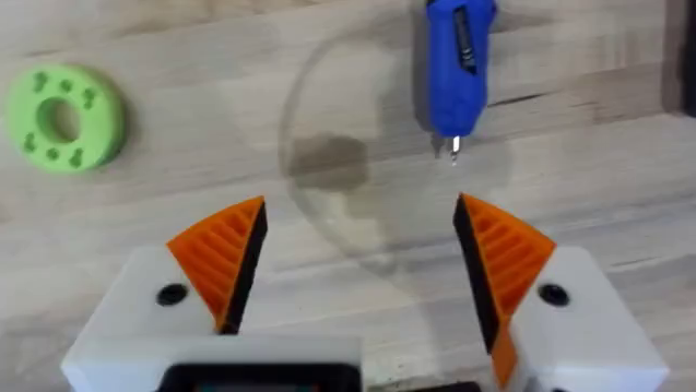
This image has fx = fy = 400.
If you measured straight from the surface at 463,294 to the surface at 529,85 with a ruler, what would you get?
20 cm
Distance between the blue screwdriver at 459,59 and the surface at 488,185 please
12 cm
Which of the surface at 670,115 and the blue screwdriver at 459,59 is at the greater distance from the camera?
The surface at 670,115
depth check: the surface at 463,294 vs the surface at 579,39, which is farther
The surface at 463,294
